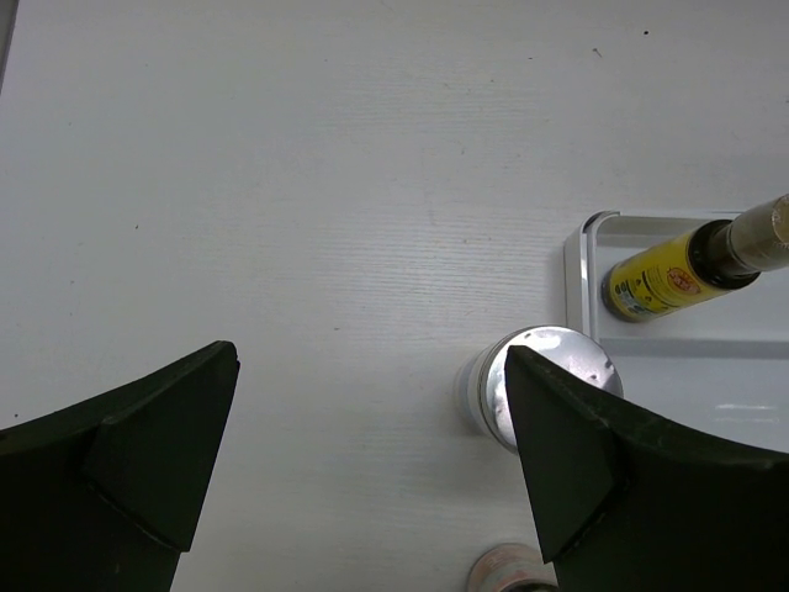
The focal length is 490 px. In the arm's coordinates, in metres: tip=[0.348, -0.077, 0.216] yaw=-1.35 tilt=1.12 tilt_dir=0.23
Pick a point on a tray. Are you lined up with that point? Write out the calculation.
Tray: at (705, 366)
Going straight down, the gripper lands at: (383, 390)
Offset right in the image ≈ 0.226 m
Offset up in the image ≈ 0.016 m
Image right, in the arm's axes = (cos(yaw), sin(yaw)) = (cos(-1.35), sin(-1.35)) = (0.219, -0.976)
Image up, in the arm's axes = (-sin(yaw), cos(yaw)) = (0.976, 0.219)
Move = offset right * image right + offset up * image up = 0.226 * (0.219, -0.976) + 0.016 * (0.976, 0.219) = (0.065, -0.217) m
New position = tip + move = (0.348, -0.077) + (0.065, -0.217) = (0.413, -0.294) m
Length of the move = sqrt(0.065^2 + (-0.217)^2) = 0.227 m
Lined up (within 0.02 m)? 0.227 >= 0.02, so no
